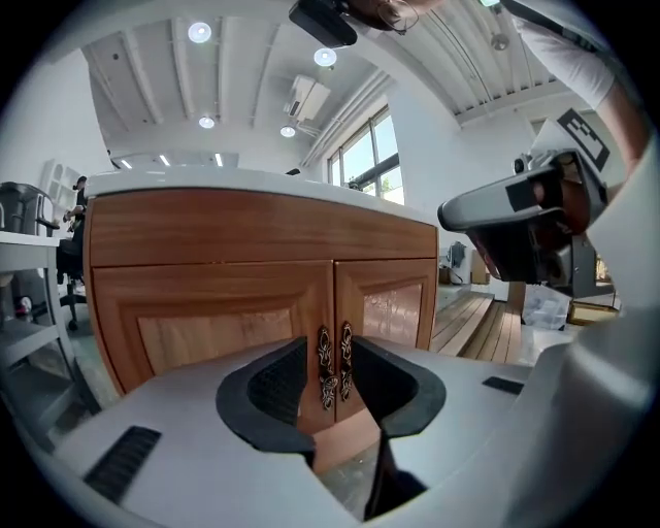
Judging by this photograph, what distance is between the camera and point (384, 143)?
8.395ft

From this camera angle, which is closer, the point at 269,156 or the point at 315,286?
the point at 315,286

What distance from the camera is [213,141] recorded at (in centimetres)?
306.0

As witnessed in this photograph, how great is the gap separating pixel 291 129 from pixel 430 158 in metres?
3.679

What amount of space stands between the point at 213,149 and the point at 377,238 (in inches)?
215.60

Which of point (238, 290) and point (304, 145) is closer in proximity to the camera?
point (238, 290)

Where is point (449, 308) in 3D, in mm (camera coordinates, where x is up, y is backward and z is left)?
(-292, -900, -841)

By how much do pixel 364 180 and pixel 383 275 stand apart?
3.568 meters

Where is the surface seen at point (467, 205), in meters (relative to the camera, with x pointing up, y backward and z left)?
(0.049, -0.095, -0.112)

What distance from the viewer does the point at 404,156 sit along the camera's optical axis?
1919 millimetres

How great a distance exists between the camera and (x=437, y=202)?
164.5 centimetres

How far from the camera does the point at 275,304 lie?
0.489ft

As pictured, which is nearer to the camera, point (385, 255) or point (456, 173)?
point (385, 255)

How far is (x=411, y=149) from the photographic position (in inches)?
70.68

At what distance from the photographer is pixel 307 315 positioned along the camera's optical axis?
0.167 m

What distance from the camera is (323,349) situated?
0.578 ft

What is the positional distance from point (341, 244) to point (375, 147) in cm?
369.9

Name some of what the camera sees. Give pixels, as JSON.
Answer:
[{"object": "white worktop", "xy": [237, 184]}]
